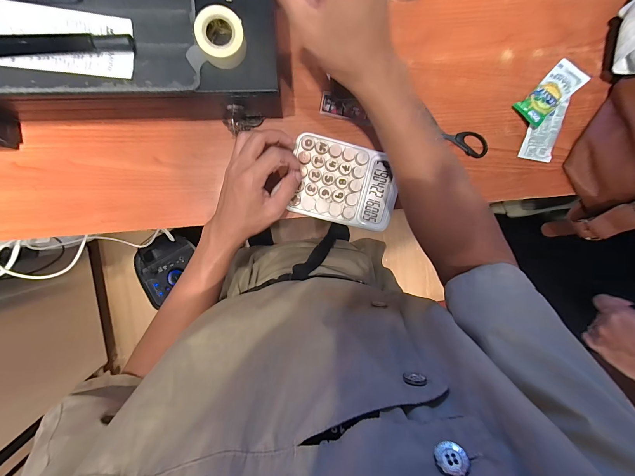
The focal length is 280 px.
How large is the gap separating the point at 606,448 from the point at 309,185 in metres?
0.336

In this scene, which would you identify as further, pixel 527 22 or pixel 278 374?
pixel 527 22

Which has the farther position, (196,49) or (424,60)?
(424,60)

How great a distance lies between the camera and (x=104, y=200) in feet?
1.245

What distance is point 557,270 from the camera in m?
0.581

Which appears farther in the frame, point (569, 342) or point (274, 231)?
point (274, 231)

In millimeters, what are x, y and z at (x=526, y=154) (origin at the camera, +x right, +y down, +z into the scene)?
(323, -129, 425)

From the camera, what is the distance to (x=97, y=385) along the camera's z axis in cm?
27.3

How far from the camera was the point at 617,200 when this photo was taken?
1.290 feet

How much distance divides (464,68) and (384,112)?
25.6 centimetres

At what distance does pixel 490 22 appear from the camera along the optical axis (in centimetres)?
40.6

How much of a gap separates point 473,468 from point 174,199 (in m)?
0.421

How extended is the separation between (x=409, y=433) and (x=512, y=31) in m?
0.545

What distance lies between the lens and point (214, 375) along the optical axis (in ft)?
0.771

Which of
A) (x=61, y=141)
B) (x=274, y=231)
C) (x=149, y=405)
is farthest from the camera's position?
(x=274, y=231)

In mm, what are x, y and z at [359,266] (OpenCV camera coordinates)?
(66, 45, 431)

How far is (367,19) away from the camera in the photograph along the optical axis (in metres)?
0.215

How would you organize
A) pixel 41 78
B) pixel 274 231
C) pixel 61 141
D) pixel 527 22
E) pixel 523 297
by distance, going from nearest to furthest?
1. pixel 523 297
2. pixel 41 78
3. pixel 61 141
4. pixel 527 22
5. pixel 274 231

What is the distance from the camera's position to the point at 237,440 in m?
0.177

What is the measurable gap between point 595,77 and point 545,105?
0.113 m

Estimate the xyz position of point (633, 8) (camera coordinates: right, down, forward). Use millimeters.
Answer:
(421, -306, 367)

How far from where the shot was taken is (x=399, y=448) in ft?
0.520

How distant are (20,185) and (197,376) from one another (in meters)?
0.374
